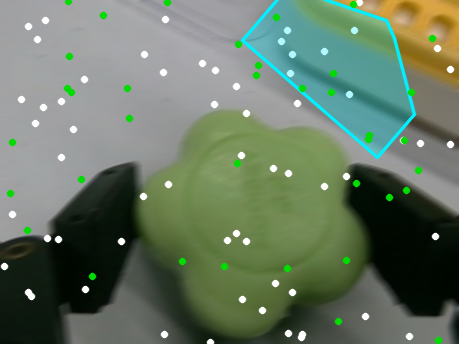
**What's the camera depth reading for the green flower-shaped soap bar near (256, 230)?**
Roughly 70 mm.

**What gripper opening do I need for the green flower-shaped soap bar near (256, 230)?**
Roughly 56 mm.

